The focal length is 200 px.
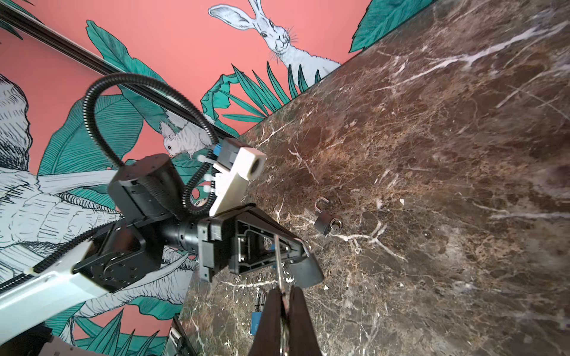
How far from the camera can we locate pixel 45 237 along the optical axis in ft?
1.921

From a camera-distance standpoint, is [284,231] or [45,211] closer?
[284,231]

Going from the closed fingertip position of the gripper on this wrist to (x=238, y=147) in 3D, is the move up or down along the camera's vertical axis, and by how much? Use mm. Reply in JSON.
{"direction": "up", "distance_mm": 89}

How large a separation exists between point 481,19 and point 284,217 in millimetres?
420

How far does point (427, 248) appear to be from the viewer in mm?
225

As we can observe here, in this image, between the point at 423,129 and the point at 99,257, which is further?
the point at 423,129

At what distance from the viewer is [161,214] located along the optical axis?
0.779 feet

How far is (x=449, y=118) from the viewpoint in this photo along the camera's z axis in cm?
25.4

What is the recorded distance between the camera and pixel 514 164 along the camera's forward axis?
0.641 ft

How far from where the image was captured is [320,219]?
0.347 metres

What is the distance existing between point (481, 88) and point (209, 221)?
34.7 centimetres

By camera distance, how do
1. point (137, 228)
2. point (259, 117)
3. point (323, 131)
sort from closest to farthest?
point (137, 228) → point (323, 131) → point (259, 117)

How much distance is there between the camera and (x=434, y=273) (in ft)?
0.699

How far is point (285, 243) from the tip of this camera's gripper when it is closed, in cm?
12.4

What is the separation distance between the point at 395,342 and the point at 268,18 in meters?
0.596

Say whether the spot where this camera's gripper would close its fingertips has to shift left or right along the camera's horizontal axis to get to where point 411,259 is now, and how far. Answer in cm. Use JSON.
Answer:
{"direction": "right", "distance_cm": 15.2}

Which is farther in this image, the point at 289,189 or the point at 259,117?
the point at 259,117

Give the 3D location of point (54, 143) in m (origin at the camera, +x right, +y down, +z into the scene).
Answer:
(-0.696, -0.118, 0.610)

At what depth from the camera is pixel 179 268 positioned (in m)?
0.793

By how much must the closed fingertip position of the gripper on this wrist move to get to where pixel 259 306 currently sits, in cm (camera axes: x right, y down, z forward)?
(-4.7, 18.3, 31.5)

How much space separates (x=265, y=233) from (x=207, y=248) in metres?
0.062

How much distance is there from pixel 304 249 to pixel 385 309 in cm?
12.4

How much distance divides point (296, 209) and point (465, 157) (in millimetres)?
278

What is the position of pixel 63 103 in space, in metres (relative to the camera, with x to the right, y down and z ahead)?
(-0.691, -0.242, 0.630)

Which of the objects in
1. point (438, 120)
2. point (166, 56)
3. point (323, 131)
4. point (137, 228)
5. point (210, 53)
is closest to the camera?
point (137, 228)

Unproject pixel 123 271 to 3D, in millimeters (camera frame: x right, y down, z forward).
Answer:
(-191, 98, 240)

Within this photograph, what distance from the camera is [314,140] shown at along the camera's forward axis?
0.458 m
